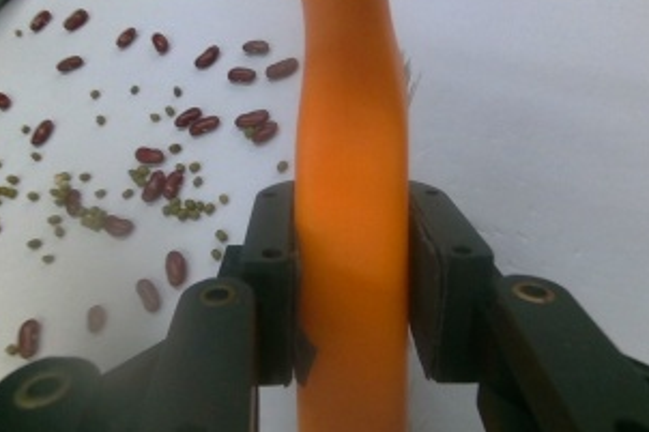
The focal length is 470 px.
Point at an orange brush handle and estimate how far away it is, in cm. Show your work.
Pixel: (351, 142)
Edges: (294, 192), (406, 190)
Size in the image = sqrt((406 - 294)^2 + (192 - 190)^2) = 112 px
Actual size ≈ 2.1 cm
Distance from the camera = focal length * actual size / size in the image = 470 * 2.1 / 112 = 8.8 cm
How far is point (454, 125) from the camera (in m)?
0.212
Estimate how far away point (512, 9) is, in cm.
23.5
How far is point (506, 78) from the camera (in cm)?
21.8
